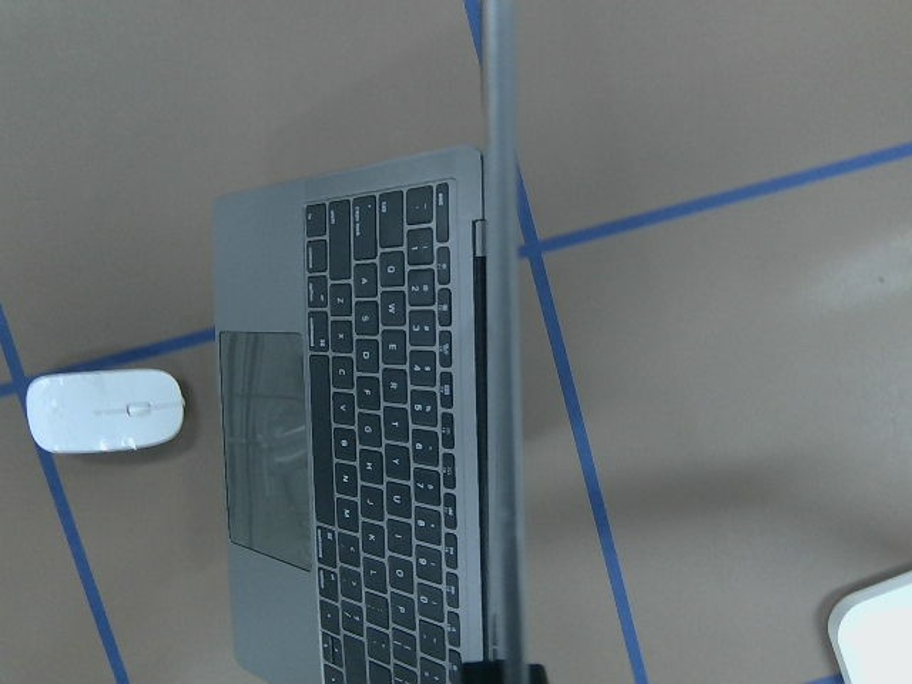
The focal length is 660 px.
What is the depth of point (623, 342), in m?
0.499
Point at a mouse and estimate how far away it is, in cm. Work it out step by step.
Pixel: (100, 412)
Endpoints: (103, 370), (107, 450)
Size in pixels = sqrt((107 - 103)^2 + (450 - 370)^2) = 80 px
True size ≈ 5.8 cm
Depth = focal length * true size / size in pixels = 660 * 5.8 / 80 = 47.9 cm
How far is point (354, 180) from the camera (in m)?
0.319
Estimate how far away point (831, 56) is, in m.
0.480
